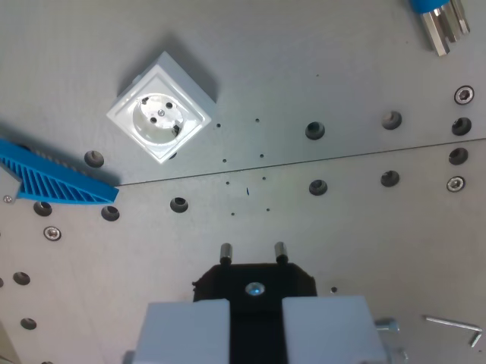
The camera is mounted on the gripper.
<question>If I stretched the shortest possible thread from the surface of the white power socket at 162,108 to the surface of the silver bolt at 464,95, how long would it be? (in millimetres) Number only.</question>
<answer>209</answer>
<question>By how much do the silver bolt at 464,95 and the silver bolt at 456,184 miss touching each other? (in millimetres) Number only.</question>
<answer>72</answer>
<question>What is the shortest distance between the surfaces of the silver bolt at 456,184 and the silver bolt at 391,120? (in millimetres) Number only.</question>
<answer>80</answer>
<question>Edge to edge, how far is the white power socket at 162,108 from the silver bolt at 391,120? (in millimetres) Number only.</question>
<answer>150</answer>
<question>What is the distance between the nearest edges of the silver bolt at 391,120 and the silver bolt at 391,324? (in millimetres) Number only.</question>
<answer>227</answer>
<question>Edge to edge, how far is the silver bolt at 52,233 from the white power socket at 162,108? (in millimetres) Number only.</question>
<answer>150</answer>
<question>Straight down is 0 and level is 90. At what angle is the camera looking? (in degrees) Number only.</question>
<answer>27</answer>
